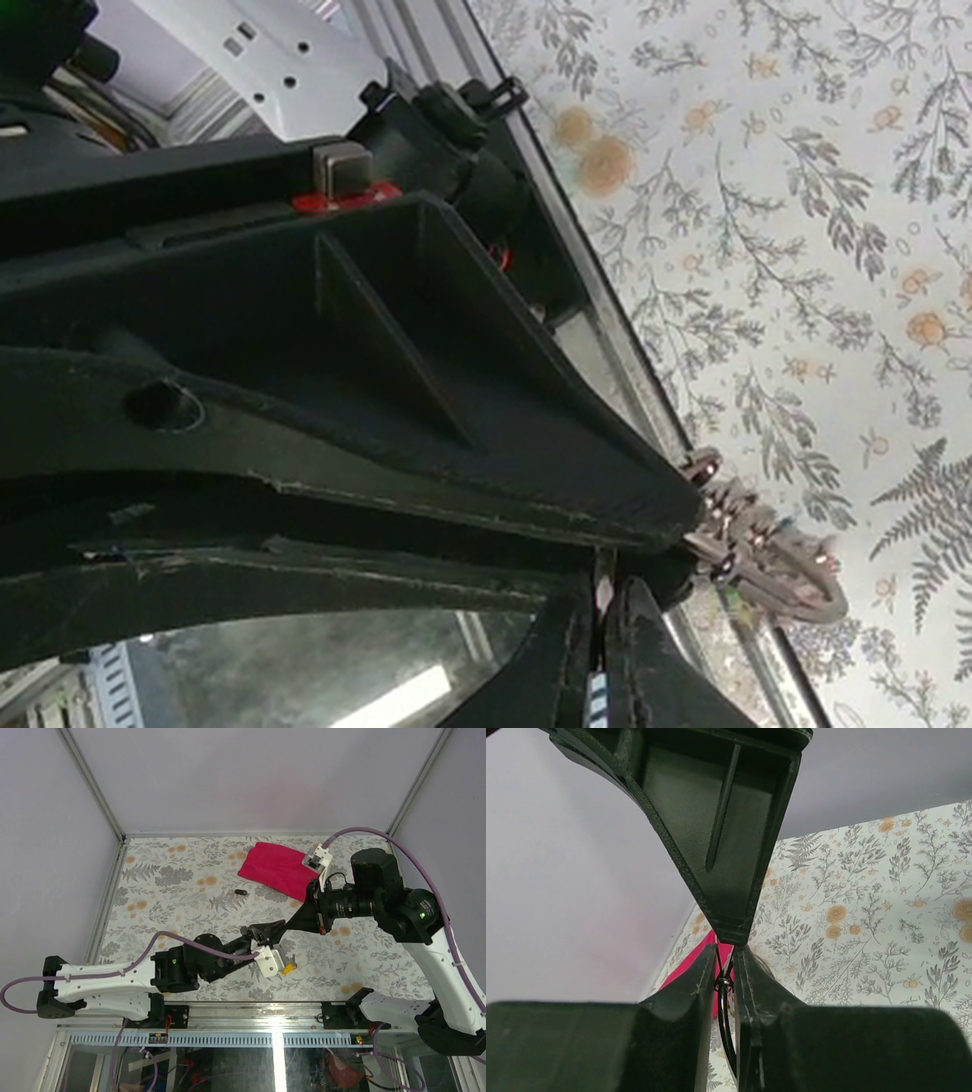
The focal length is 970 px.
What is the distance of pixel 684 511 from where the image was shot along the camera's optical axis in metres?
0.142

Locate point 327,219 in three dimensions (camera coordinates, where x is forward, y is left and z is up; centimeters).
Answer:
(16.7, 2.6, 2.4)

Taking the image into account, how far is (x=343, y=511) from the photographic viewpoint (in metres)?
0.158

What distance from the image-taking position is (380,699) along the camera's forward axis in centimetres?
61.3

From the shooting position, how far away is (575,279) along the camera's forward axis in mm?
612

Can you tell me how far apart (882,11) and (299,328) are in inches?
19.61

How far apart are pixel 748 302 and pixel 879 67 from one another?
150mm

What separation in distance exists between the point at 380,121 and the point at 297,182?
0.356 metres

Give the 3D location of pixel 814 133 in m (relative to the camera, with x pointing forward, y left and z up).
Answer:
(0.550, -0.189, 0.132)

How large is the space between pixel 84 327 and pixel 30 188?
25 mm

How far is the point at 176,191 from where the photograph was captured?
16.9 centimetres

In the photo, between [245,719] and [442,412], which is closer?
[442,412]

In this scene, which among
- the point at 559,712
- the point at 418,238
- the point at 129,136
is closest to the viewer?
the point at 559,712

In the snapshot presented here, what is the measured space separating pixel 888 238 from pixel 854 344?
2.40 inches

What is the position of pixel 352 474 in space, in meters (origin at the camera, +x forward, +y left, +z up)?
(0.144, 0.019, -0.017)

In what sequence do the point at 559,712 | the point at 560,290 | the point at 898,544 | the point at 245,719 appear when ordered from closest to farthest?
the point at 559,712 < the point at 898,544 < the point at 560,290 < the point at 245,719

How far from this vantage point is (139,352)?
142mm

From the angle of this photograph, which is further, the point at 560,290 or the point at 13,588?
the point at 560,290

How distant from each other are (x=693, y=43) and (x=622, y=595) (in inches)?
21.76

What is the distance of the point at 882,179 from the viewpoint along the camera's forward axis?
20.47 inches

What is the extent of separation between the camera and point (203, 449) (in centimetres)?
14.3

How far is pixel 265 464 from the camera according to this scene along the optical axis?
144mm

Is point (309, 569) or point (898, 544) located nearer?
point (309, 569)
